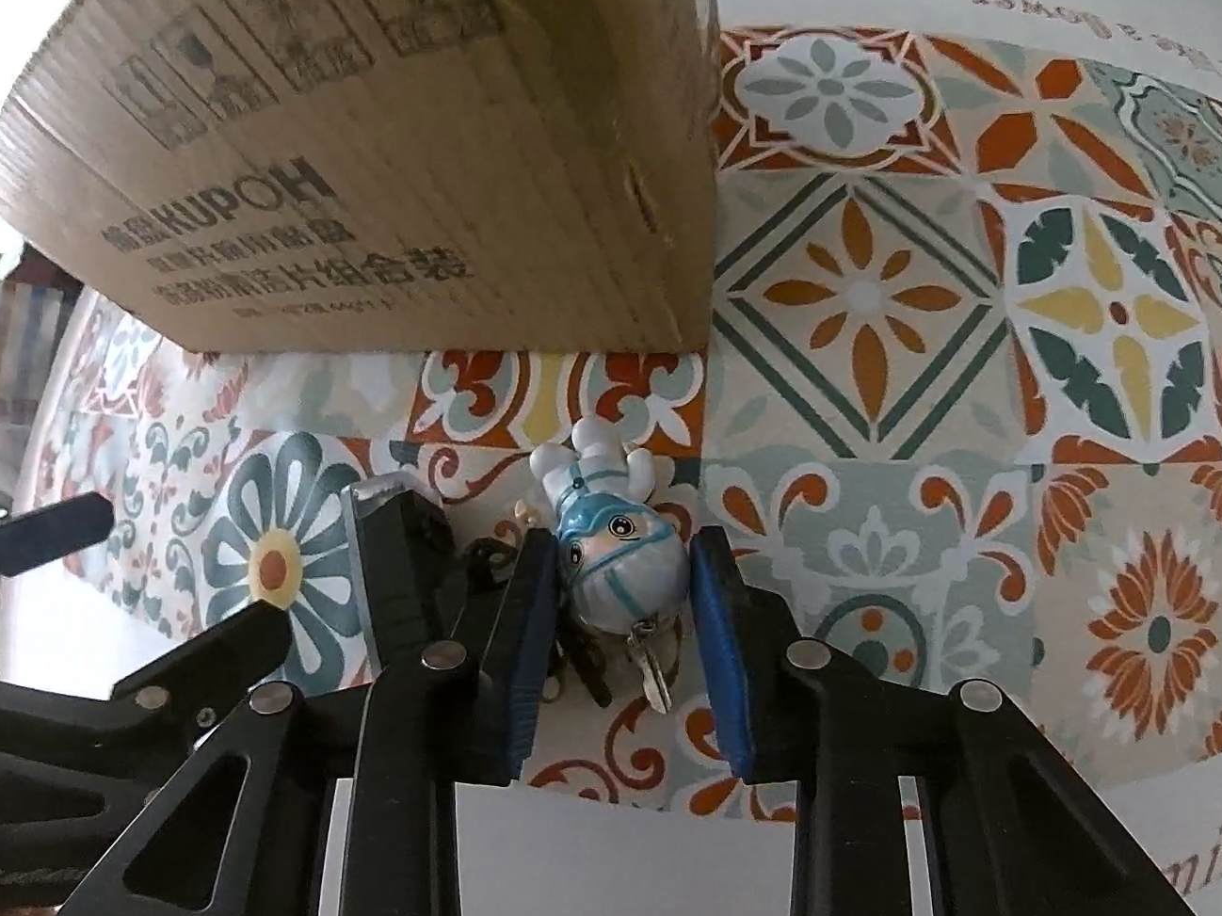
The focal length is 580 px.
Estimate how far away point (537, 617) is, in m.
0.094
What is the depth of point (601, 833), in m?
0.117
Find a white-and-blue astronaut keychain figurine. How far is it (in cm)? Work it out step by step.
Pixel: (622, 555)
Edge pixels: (564, 580), (685, 549)
Size in pixels = sqrt((685 - 564)^2 + (580 - 549)^2) = 125 px
Physical size ≈ 2.5 cm
Depth = focal length * physical size / size in pixels = 580 * 2.5 / 125 = 11.6 cm
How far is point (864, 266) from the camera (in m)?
0.161
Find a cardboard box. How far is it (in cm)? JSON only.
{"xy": [392, 84], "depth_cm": 7.4}
